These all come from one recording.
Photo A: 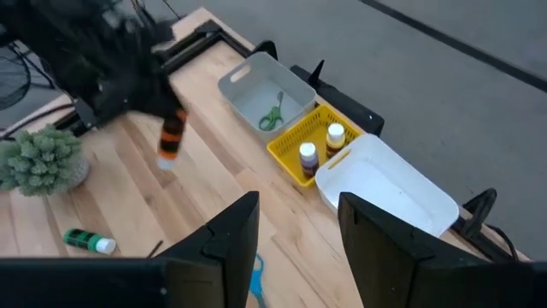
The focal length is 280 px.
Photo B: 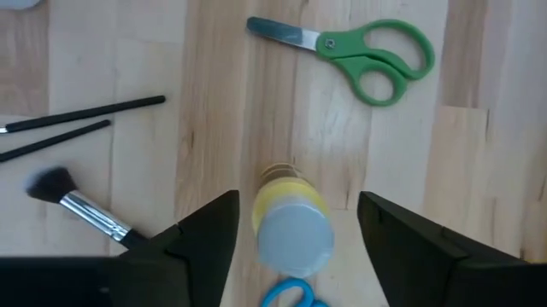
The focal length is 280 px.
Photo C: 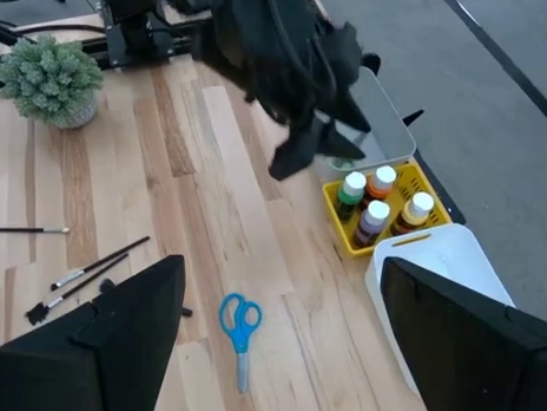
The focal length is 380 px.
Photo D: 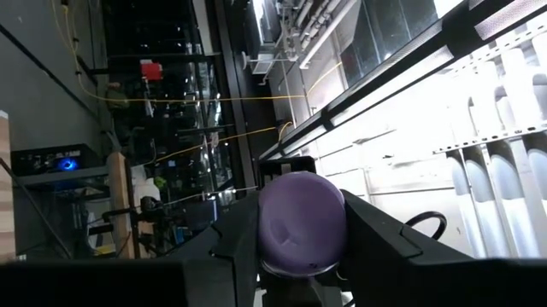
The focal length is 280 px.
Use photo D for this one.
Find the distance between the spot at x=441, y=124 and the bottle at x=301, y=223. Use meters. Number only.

1.75

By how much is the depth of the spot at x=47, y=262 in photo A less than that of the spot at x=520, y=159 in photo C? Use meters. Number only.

1.75

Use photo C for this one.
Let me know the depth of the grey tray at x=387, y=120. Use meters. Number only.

0.63

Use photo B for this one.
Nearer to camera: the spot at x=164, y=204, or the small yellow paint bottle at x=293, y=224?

small yellow paint bottle at x=293, y=224

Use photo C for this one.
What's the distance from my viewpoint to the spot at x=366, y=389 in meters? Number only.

0.49

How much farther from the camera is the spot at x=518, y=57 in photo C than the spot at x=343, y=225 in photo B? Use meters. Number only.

1.94

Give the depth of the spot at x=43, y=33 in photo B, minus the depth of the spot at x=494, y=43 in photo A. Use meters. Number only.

-1.57

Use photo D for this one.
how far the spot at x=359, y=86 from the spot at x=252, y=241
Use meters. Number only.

1.93

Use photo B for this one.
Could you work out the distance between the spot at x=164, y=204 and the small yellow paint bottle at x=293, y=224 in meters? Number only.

0.13

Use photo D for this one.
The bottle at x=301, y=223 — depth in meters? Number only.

0.09

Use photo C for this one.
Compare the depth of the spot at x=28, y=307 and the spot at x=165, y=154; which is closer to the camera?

spot at x=28, y=307

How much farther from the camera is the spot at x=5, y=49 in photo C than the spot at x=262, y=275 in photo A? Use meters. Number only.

0.25

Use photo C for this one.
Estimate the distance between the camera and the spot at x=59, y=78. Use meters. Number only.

0.56

